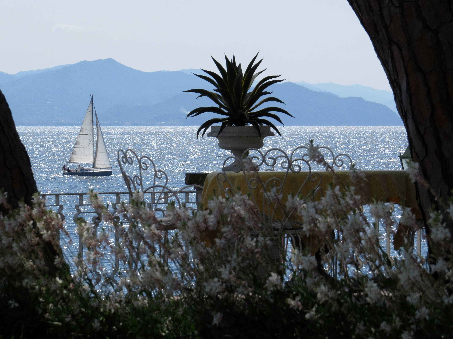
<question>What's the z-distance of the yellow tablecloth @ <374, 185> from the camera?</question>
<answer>190.9 in</answer>
